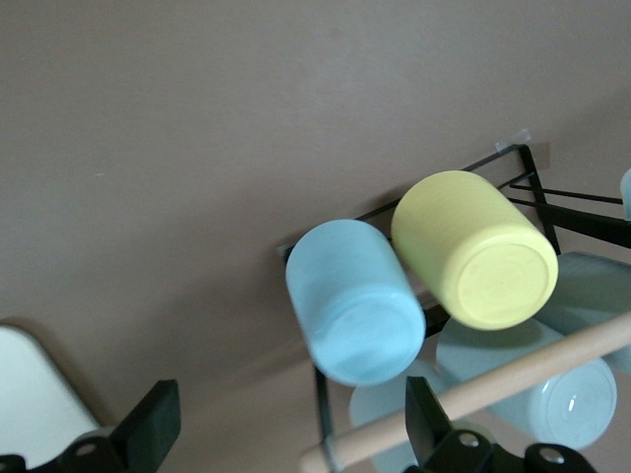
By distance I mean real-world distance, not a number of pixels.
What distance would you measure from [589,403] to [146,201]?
1.101ft

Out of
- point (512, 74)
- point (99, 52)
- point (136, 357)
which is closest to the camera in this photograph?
point (99, 52)

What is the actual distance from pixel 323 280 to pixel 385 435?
0.080 meters

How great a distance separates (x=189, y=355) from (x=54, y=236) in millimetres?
154

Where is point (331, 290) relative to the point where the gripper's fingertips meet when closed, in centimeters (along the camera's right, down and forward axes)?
(1.7, -3.7, 2.9)

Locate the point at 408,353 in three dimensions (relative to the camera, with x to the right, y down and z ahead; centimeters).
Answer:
(4.6, 5.7, 19.5)

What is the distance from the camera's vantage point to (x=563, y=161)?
339 millimetres

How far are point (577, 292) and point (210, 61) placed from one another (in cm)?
31.0

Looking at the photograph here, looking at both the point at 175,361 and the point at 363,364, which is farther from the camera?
the point at 175,361

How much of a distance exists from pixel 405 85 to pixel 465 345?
0.209m

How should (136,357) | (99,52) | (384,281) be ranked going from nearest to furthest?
1. (384,281)
2. (99,52)
3. (136,357)

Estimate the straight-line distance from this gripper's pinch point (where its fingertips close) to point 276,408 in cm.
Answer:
23.5

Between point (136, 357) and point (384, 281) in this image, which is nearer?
point (384, 281)

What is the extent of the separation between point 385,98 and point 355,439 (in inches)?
10.02

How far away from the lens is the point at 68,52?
289mm

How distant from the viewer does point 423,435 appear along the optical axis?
0.122 meters

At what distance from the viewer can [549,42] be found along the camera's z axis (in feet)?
1.033

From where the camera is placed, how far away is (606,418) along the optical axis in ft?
0.697

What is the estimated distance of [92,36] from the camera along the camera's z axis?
28.8cm

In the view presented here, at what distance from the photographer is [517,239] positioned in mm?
176

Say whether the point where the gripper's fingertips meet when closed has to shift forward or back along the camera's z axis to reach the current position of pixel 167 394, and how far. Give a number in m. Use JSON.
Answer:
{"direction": "back", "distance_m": 0.027}

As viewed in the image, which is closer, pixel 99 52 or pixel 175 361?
pixel 99 52

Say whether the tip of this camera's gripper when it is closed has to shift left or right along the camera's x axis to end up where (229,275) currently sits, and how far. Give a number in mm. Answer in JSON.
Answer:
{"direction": "left", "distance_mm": 69}

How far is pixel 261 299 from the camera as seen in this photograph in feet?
1.137

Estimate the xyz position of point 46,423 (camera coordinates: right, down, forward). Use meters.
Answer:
(-0.255, 0.172, 0.356)

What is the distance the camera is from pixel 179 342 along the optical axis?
350 millimetres

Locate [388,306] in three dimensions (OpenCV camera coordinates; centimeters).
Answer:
(3.4, 3.2, 18.7)
